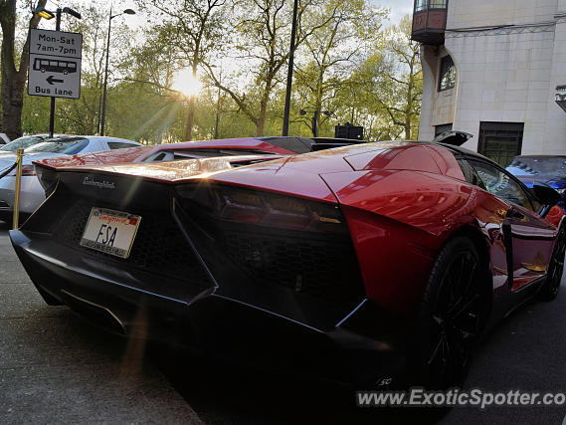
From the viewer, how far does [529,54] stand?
2172 centimetres

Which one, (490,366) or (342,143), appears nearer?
(490,366)

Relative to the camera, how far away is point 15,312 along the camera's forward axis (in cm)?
306

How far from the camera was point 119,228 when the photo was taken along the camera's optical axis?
7.54 feet

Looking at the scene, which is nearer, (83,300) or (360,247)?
(360,247)

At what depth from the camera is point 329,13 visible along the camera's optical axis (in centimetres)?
2941

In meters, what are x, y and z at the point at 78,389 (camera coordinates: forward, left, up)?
(2.15, 0.86, -0.75)

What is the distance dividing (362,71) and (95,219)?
29695mm

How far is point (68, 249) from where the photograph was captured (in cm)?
250

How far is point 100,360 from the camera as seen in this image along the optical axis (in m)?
2.46

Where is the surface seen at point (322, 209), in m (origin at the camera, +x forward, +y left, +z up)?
(1.82, -0.14, 0.01)

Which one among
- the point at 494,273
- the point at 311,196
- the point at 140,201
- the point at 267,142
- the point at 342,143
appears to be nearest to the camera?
the point at 311,196

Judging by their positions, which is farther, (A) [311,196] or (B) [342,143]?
(B) [342,143]

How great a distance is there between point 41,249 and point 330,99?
3035 centimetres

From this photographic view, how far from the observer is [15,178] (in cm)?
670

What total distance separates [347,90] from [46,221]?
29.1m

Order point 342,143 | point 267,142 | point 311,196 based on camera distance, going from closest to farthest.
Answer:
point 311,196 → point 342,143 → point 267,142

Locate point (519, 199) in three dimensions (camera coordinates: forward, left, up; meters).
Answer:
(3.97, -1.82, 0.10)

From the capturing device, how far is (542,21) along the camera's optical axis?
70.3 feet

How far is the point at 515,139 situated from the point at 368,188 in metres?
22.8

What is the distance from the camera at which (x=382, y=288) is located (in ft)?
6.14

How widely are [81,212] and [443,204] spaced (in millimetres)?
1729

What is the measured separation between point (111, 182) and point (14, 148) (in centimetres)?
704
